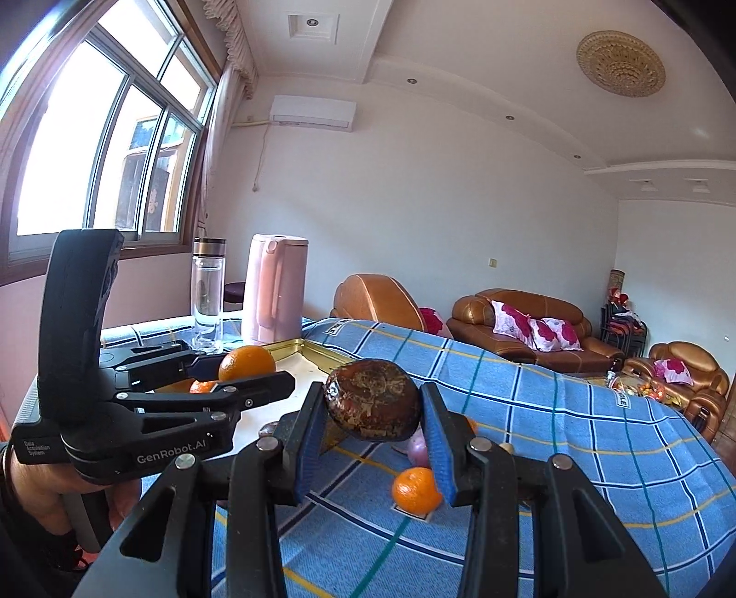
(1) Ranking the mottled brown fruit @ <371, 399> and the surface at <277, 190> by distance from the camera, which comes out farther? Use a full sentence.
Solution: As for the mottled brown fruit @ <371, 399> and the surface at <277, 190>, the farther away is the surface at <277, 190>.
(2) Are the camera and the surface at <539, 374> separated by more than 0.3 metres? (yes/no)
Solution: Yes
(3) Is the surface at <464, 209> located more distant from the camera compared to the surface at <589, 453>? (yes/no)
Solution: Yes
